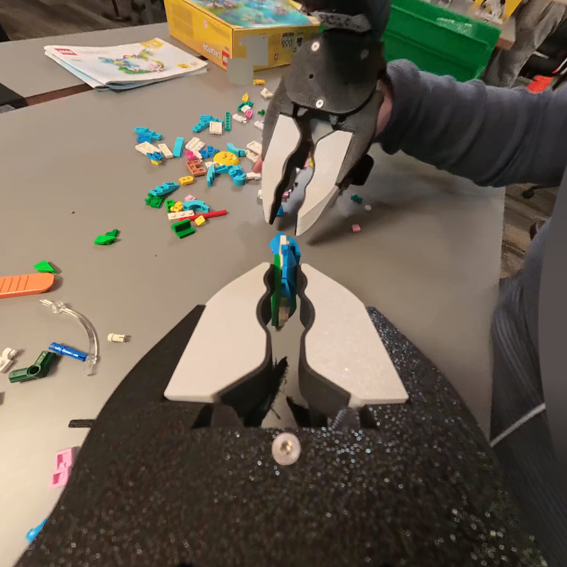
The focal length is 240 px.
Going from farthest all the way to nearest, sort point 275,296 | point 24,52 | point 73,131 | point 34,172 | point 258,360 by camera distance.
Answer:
point 24,52 → point 73,131 → point 34,172 → point 275,296 → point 258,360

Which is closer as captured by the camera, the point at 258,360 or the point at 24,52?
the point at 258,360

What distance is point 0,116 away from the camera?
27.0cm

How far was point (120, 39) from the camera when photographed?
1.415ft

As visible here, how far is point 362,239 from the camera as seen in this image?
0.888 feet

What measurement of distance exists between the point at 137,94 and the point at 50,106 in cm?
10.7

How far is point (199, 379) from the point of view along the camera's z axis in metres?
0.067

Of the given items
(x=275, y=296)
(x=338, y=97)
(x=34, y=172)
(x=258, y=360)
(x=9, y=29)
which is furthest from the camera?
(x=9, y=29)

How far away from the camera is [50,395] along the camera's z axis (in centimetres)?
14.7

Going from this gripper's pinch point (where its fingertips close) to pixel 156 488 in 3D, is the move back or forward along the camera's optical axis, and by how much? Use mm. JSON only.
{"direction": "back", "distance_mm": 100}

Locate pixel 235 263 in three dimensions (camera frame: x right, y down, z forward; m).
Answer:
(-0.045, -0.019, 0.223)

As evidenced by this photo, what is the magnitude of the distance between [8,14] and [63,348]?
11.553 feet

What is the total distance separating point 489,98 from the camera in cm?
24.7

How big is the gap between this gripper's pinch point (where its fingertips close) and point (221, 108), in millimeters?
358

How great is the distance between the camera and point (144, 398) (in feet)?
0.204

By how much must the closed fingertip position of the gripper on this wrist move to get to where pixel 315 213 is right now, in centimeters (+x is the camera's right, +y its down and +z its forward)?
(2.8, -5.4, 7.0)

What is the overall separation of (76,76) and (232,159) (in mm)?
277

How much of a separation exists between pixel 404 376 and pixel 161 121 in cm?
40.6

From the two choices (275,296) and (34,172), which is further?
(34,172)

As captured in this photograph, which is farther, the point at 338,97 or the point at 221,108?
the point at 221,108

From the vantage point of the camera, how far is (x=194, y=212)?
0.811 feet

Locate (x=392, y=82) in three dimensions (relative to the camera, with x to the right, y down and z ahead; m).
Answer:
(0.104, -0.192, 0.228)

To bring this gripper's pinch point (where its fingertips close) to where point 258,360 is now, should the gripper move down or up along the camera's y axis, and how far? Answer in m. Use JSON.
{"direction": "down", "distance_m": 0.033}

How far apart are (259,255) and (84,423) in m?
0.171

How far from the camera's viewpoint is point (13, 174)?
0.230 metres

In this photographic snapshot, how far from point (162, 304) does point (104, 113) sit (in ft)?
0.974

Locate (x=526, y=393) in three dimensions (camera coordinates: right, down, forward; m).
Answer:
(0.190, 0.086, 0.186)
